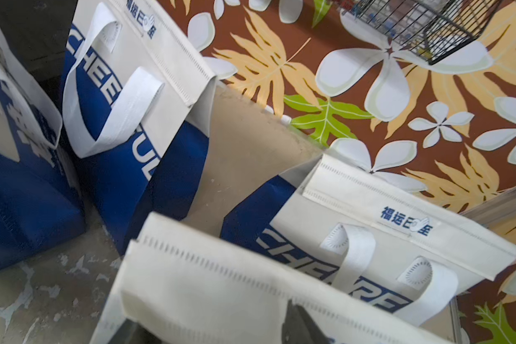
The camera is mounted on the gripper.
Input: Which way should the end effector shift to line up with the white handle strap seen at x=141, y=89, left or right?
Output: left
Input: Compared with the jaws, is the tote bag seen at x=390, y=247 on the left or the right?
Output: right
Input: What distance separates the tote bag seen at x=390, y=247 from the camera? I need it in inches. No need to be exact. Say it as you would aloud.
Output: ten inches
